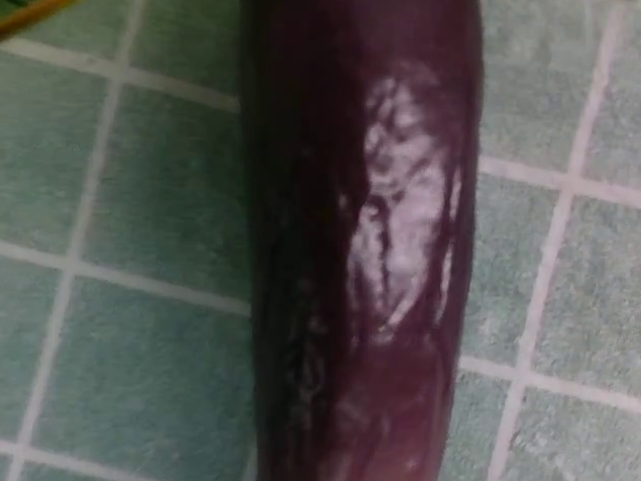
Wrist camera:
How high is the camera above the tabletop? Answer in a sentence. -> It's 7.4 inches up.
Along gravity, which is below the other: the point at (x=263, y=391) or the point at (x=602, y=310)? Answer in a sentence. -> It's the point at (x=602, y=310).
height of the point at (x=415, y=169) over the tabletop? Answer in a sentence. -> Its height is 1.7 inches.
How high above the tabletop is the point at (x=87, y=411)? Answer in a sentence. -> It's 0.0 inches up.
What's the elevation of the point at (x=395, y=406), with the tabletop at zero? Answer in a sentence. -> It's 1.5 inches up.
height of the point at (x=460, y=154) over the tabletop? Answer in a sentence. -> Its height is 1.6 inches.
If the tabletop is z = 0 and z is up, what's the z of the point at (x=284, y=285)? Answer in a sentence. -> It's 1.5 inches up.
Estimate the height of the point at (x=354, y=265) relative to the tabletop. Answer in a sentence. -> Its height is 1.7 inches.
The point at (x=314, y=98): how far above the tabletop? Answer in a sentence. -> It's 1.7 inches up.
